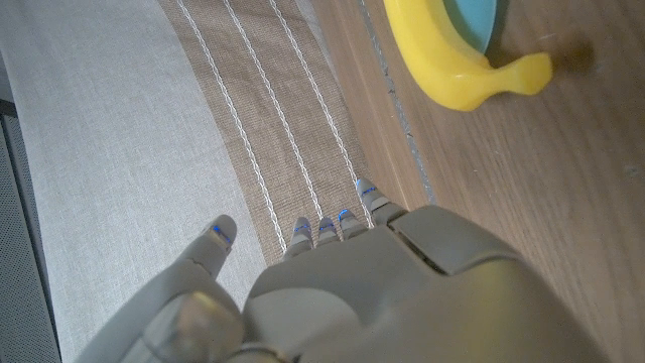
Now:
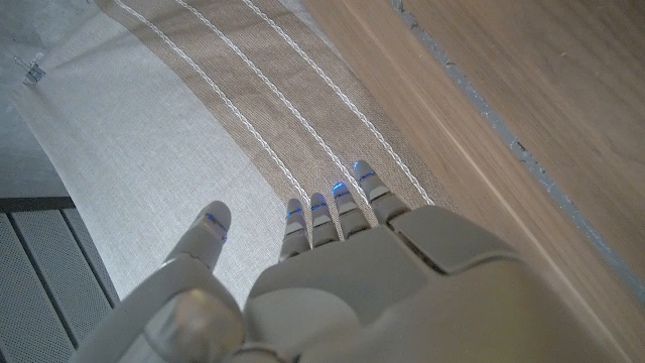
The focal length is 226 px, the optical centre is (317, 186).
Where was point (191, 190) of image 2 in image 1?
[156, 150]
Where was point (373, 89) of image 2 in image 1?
[355, 121]
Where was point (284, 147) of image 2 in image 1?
[260, 143]
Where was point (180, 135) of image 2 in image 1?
[161, 92]
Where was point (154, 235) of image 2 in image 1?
[102, 182]
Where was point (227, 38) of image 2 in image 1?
[236, 18]
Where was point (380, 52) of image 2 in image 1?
[365, 96]
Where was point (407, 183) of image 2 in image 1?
[361, 215]
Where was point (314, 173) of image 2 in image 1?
[281, 178]
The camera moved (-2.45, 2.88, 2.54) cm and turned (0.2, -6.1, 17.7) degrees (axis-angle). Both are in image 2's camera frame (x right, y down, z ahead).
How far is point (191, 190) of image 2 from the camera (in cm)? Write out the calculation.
Same point in image 1: (156, 150)
Lens distortion: small
Corrected for the turn = (156, 150) rotated by (-0.2, 6.1, -17.7) degrees = (187, 197)
Parallax in y = 197 - 190 = 7 px, too small to triangulate
Depth ~ 59.1 cm
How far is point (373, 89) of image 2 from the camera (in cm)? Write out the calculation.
Same point in image 1: (355, 121)
Lens distortion: small, but non-square pixels can throw off triangulation
Depth ~ 49.8 cm
